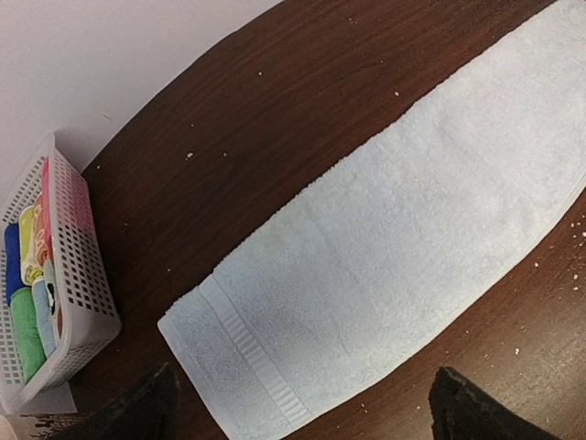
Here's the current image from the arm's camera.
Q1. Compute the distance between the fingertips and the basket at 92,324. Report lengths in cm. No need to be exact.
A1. 28 centimeters

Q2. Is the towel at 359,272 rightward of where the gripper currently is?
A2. Yes

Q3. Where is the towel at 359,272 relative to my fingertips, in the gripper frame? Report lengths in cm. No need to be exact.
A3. Right by 4 centimeters, down by 5 centimeters and forward by 15 centimeters

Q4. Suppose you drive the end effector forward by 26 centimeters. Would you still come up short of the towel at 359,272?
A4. No

